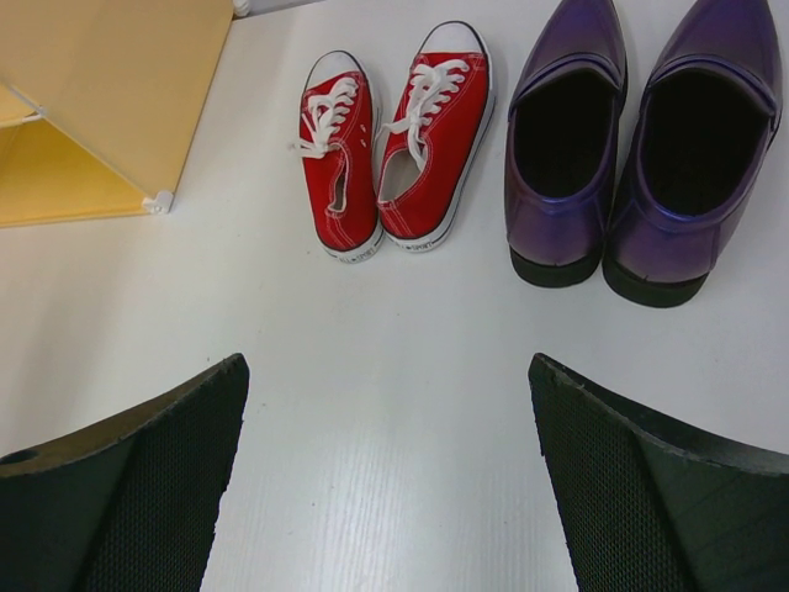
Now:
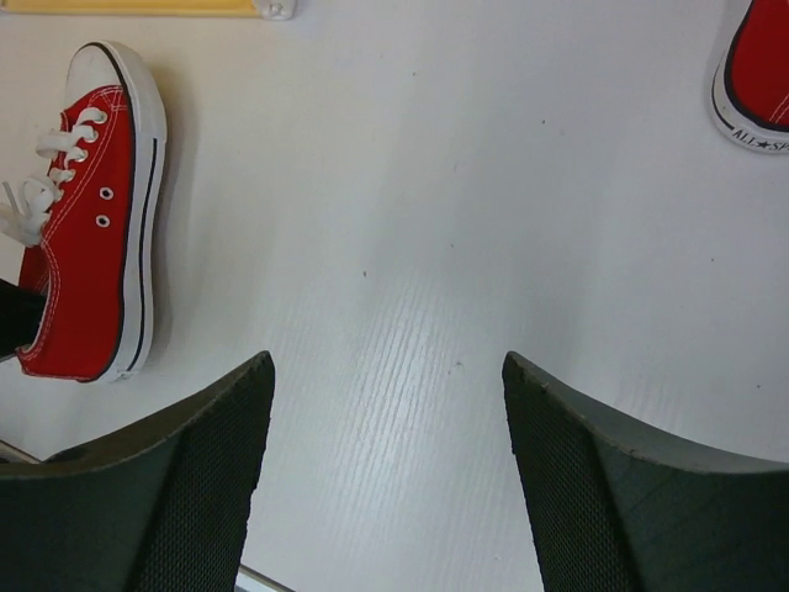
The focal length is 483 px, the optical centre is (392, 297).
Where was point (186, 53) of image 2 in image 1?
[102, 239]
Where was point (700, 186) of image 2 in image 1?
[389, 275]
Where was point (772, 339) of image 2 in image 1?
[431, 353]
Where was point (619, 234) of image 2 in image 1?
[350, 309]
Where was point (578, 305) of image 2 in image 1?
[330, 354]
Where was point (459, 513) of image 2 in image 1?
[266, 506]
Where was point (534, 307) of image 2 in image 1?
[306, 360]
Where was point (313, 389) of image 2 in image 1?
hidden
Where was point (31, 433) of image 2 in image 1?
out of view
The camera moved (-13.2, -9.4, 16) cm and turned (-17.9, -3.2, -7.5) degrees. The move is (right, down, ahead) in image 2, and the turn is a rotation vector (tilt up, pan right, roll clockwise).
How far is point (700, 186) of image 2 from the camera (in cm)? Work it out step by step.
Same point in image 1: (389, 275)
Lens distortion: small
Without the rotation = (389, 275) rotated by (17.9, 3.2, 7.5) degrees = (430, 118)
Disparity in x = 430 - 700 = -270 px
Pixels from centre = 430 - 392 = 38 px
Depth = (focal length * move right - pixels from centre * move ahead) / disparity = (483 * (-13.2) - 38 * 16) / (-270) = (-6375.6 - 608) / (-270) = -6983.6 / (-270) = 25.9 cm
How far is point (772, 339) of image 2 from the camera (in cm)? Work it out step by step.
Same point in image 1: (431, 353)
Lens distortion: small
Without the rotation = (431, 353) rotated by (17.9, 3.2, 7.5) degrees = (461, 207)
Disparity in x = 461 - 772 = -311 px
Pixels from centre = 461 - 392 = 69 px
Depth = (focal length * move right - pixels from centre * move ahead) / disparity = (483 * (-13.2) - 69 * 16) / (-311) = (-6375.6 - 1104) / (-311) = -7479.6 / (-311) = 24.1 cm
